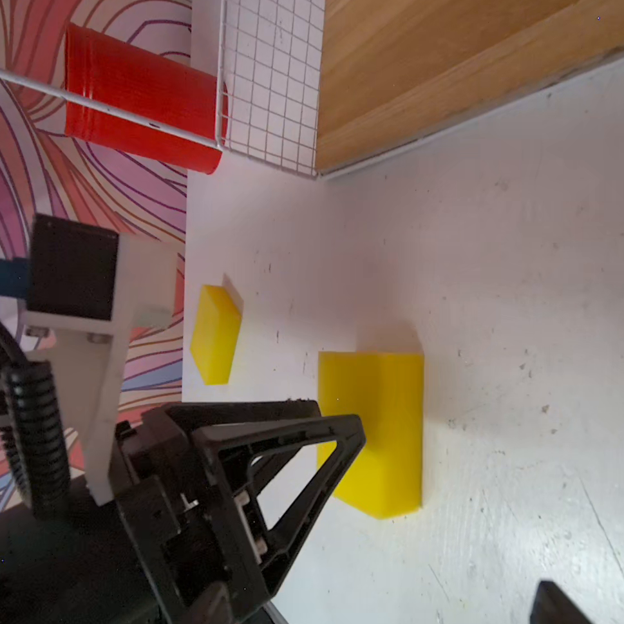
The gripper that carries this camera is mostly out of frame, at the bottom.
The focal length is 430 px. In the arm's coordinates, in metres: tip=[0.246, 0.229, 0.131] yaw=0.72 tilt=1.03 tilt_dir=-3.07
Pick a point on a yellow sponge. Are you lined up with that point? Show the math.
Yellow sponge: at (369, 386)
Going straight down, the gripper lands at: (614, 513)
Error right in the picture ≈ -0.116 m
Error up in the picture ≈ 0.047 m
Picture right, in the arm's axes = (cos(yaw), sin(yaw)) = (cos(0.72), sin(0.72)) = (0.752, 0.659)
Picture up, in the arm's axes = (-sin(yaw), cos(yaw)) = (-0.659, 0.752)
Move = error right × picture right + error up × picture up = -0.116 × (0.752, 0.659) + 0.047 × (-0.659, 0.752) = (-0.118, -0.041) m
Target = tip + move = (0.246, 0.229) + (-0.118, -0.041) = (0.128, 0.188) m
Distance to move = √((-0.118)² + (-0.041)²) = 0.125 m
Lined up (within 0.02 m)? 0.125 ≥ 0.02, so no
